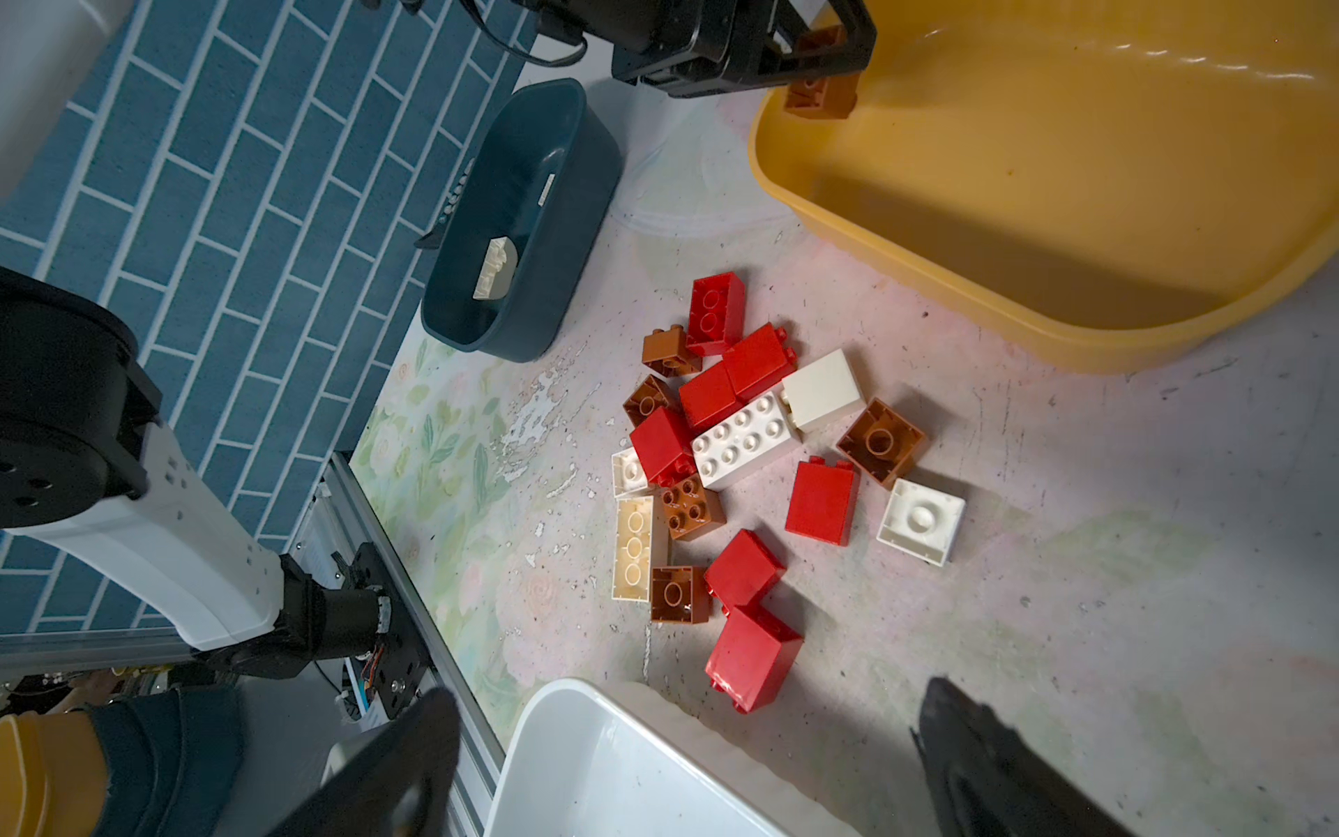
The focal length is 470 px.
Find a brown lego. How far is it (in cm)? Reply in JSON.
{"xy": [881, 443], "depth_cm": 25.2}
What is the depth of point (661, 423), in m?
0.317
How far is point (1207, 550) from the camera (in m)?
0.185
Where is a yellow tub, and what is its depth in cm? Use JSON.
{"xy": [1081, 164], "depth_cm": 23.8}
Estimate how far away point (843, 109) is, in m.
0.277
